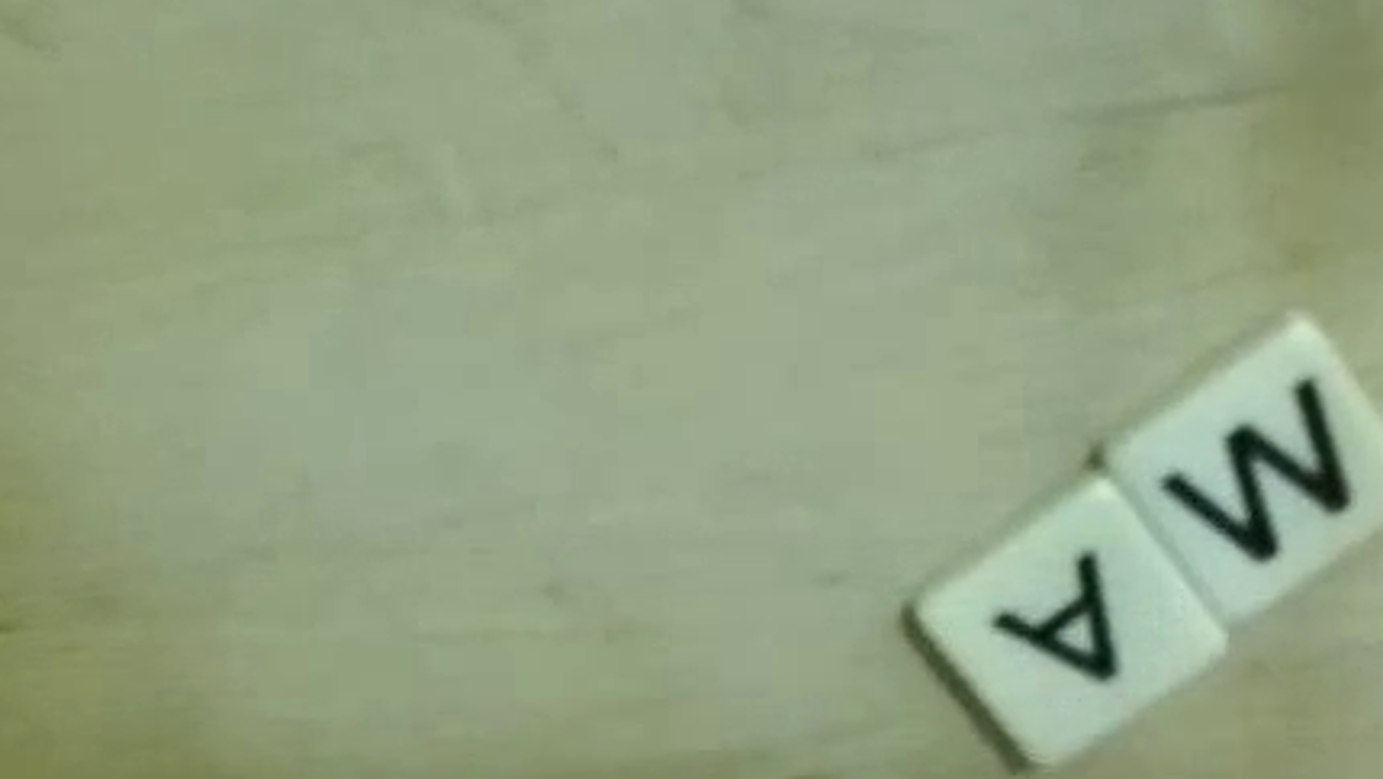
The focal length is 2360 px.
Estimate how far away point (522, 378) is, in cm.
17.9
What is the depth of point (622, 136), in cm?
17.2
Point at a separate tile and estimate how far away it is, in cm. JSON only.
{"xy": [1262, 471], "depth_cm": 18.6}
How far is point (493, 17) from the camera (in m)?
0.167
